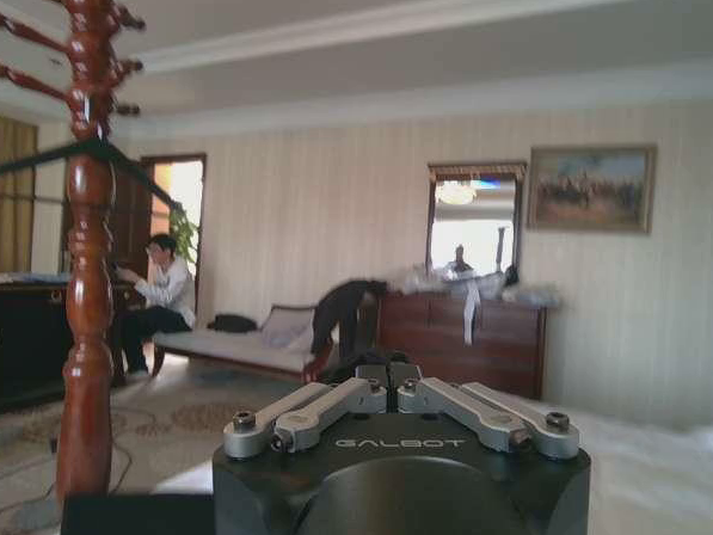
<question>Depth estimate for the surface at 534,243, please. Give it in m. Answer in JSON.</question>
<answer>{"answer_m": 3.469}</answer>
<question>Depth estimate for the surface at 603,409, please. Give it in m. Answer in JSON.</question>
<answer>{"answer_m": 3.233}</answer>
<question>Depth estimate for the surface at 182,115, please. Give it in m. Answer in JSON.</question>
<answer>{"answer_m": 4.885}</answer>
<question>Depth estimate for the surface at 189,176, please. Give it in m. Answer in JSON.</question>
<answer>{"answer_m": 4.988}</answer>
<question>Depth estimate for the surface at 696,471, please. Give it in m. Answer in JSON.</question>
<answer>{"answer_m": 1.126}</answer>
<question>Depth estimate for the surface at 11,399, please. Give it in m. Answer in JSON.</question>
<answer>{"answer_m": 2.943}</answer>
